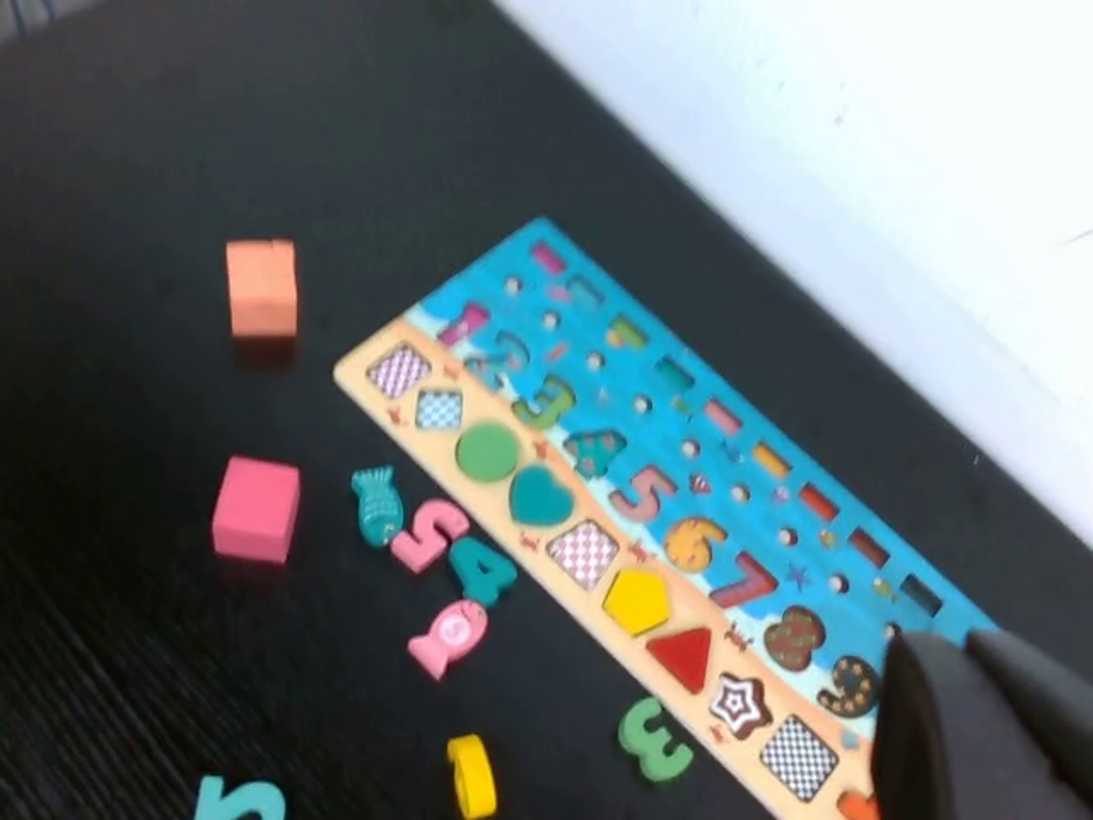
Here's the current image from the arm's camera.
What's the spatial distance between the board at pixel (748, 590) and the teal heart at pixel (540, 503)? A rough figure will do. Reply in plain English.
Between the board at pixel (748, 590) and the teal heart at pixel (540, 503), the distance is 13cm.
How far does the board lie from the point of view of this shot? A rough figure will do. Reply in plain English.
The board lies at roughly 57cm from the camera.
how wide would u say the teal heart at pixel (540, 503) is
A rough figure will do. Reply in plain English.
The width across the teal heart at pixel (540, 503) works out to 4cm.
